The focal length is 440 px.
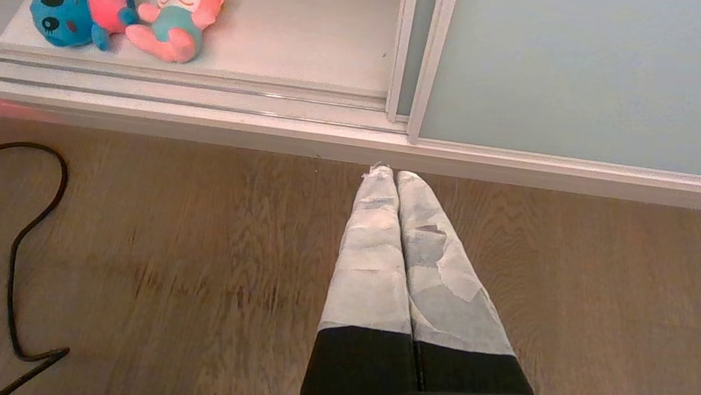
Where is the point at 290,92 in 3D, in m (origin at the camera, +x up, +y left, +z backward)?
(0.196, 0.112, -0.817)

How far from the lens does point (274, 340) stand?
70.4cm

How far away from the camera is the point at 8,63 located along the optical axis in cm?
82.7

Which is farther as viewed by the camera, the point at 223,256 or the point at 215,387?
the point at 223,256

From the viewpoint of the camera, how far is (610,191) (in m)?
0.828

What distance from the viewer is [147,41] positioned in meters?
0.765

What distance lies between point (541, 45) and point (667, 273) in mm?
529

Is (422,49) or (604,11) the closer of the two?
(604,11)

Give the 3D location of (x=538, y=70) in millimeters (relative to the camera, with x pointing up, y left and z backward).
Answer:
(174, -257, -591)

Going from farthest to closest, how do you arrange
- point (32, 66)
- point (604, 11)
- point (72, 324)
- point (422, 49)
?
point (32, 66), point (72, 324), point (422, 49), point (604, 11)

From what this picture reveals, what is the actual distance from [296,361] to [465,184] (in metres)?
0.450

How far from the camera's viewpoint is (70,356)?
0.680 meters

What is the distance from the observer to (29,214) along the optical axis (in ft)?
2.552

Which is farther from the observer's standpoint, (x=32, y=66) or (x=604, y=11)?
(x=32, y=66)

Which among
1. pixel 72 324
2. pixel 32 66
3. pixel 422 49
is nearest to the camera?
pixel 422 49

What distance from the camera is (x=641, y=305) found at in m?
0.755

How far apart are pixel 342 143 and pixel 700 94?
1.805ft

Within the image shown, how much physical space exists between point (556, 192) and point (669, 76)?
30.8cm

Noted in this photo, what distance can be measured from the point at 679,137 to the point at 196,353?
85.1 centimetres

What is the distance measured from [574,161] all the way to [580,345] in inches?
12.53

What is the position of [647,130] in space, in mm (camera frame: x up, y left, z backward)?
(106, -470, -677)

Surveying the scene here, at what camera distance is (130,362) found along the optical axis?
680mm

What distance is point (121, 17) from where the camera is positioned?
0.804m
